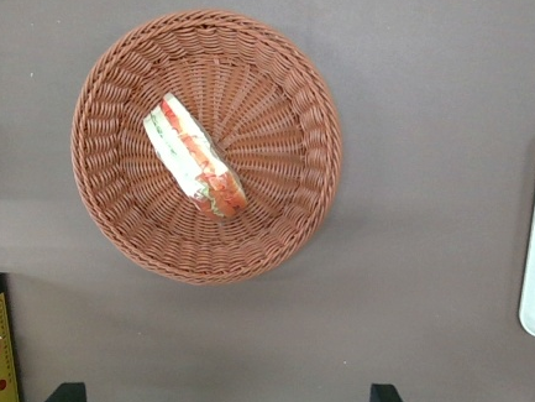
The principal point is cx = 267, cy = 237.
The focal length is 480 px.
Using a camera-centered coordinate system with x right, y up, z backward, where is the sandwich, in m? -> -0.073, 0.081, -0.473
